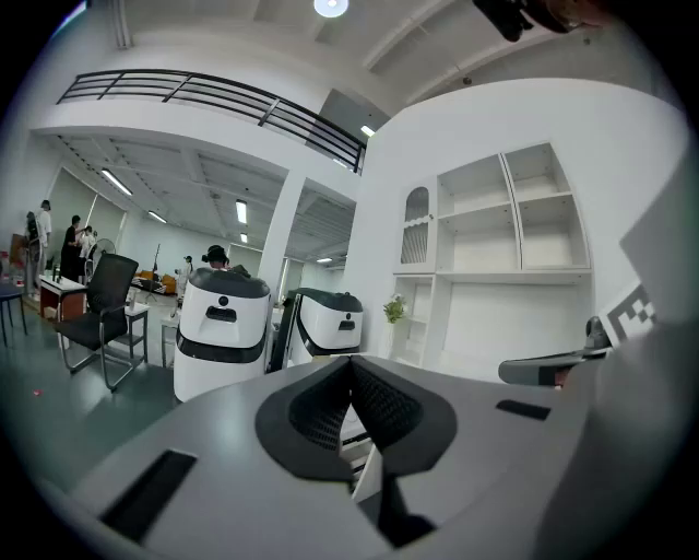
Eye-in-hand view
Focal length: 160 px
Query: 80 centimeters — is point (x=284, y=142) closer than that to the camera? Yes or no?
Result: No.
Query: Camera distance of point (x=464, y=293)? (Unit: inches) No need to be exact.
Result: Approximately 34 inches.
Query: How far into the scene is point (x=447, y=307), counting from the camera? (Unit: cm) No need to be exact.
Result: Looks like 89 centimeters.
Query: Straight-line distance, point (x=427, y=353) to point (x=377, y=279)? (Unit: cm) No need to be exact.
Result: Close to 86 centimeters.
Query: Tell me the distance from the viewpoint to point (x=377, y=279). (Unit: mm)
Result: It's roughly 1539 millimeters from the lens.
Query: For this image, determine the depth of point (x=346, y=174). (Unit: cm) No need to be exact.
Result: About 214 centimeters from the camera.
